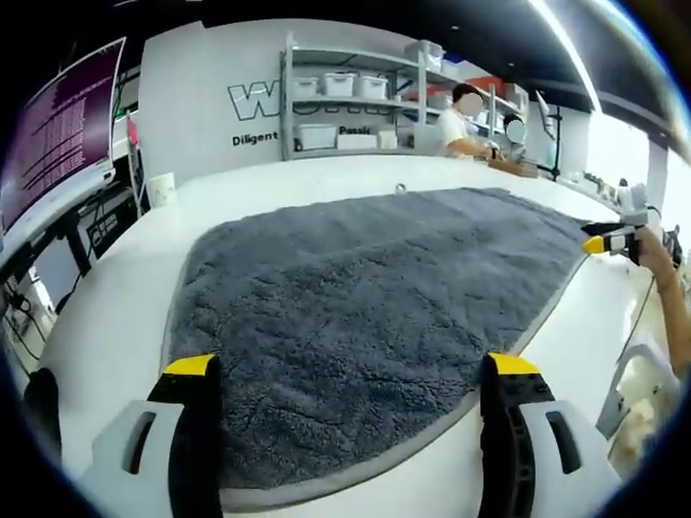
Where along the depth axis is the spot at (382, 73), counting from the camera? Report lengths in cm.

234.3 cm or so.

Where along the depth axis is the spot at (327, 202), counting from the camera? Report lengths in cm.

35.1 cm or so.

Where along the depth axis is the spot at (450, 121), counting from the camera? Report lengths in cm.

131.6 cm or so.

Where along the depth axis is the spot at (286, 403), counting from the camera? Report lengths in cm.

9.1 cm or so.

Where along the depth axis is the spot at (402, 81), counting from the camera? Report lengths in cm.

247.1 cm or so.

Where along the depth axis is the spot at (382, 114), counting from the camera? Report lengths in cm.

266.6 cm or so.

